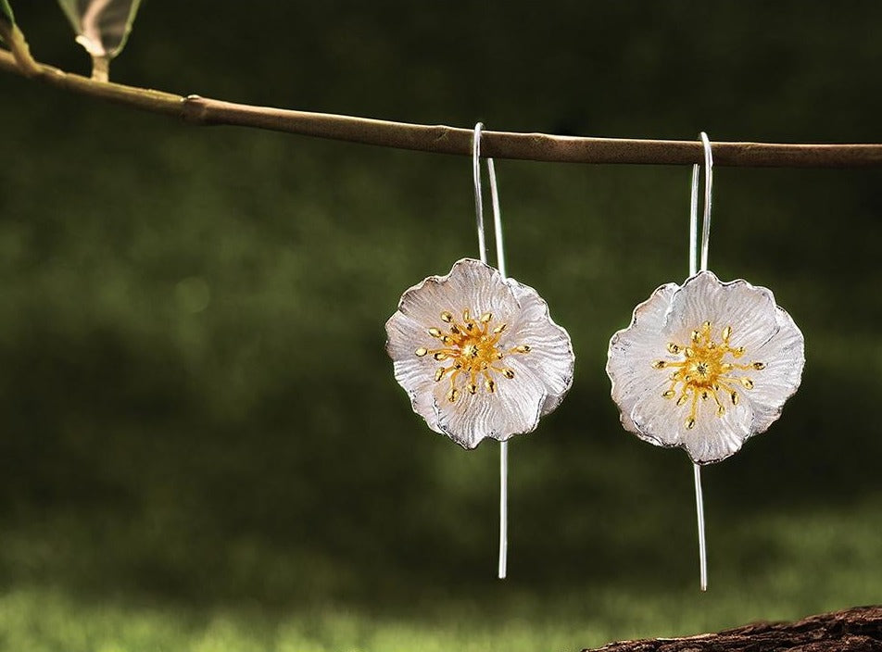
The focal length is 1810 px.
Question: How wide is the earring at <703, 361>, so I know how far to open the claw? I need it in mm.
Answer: 17mm

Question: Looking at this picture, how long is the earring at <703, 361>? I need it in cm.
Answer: 4.1cm

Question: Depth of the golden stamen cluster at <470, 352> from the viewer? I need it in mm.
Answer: 167mm

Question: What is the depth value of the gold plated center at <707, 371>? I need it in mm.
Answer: 166mm

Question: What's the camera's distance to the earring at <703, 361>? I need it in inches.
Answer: 6.5in

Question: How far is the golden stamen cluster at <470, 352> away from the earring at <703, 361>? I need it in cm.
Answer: 2.1cm

